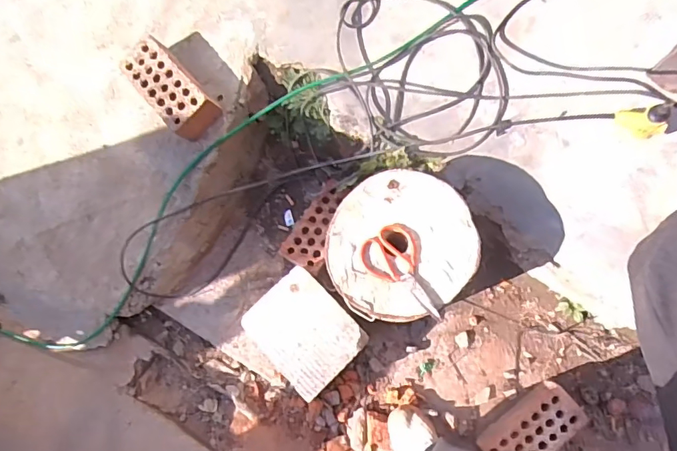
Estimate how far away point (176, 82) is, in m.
1.093
